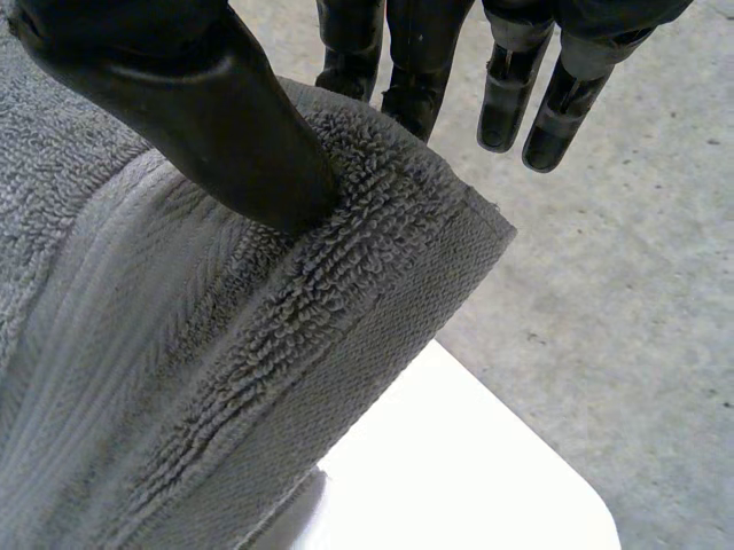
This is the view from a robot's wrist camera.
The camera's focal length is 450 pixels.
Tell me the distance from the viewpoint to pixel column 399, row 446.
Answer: 0.456 m
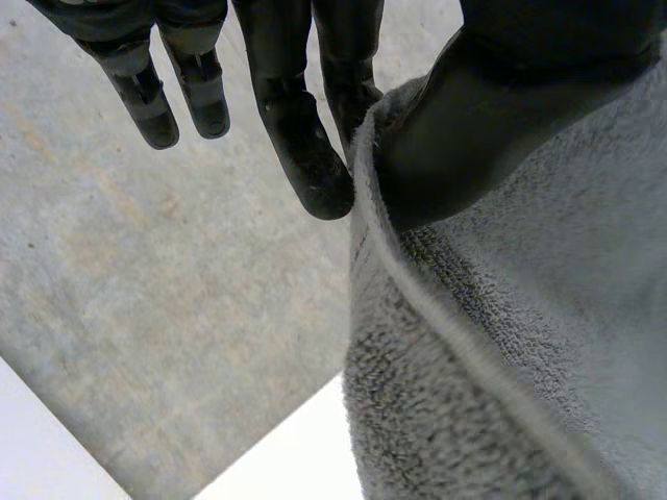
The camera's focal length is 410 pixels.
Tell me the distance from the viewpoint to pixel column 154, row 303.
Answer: 0.653 m
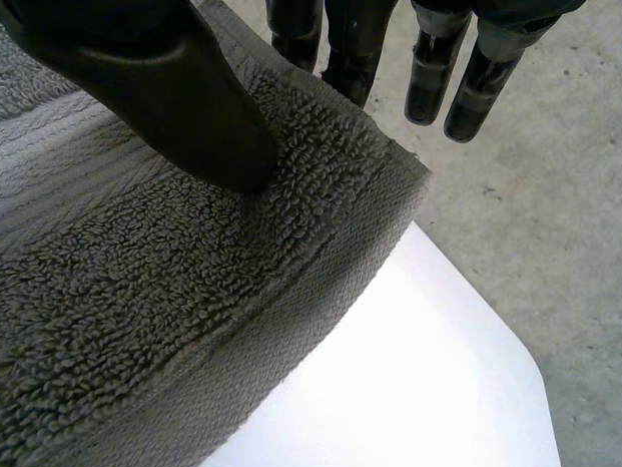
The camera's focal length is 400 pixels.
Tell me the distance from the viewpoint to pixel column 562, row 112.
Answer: 0.488 m
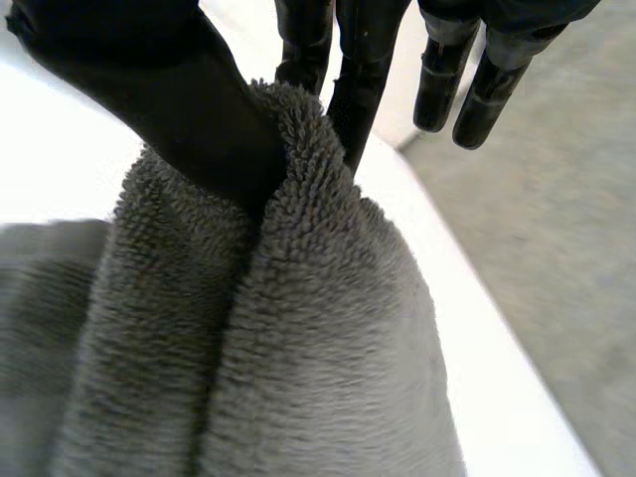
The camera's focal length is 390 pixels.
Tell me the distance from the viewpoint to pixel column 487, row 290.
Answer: 0.725 m
